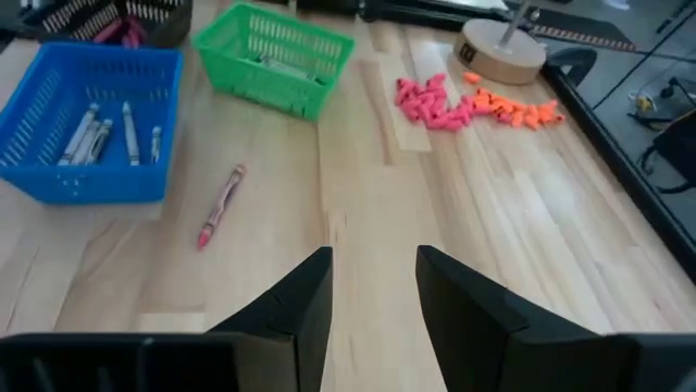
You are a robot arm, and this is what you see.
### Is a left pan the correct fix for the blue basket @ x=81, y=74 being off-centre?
Yes.

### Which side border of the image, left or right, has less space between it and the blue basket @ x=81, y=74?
Left.

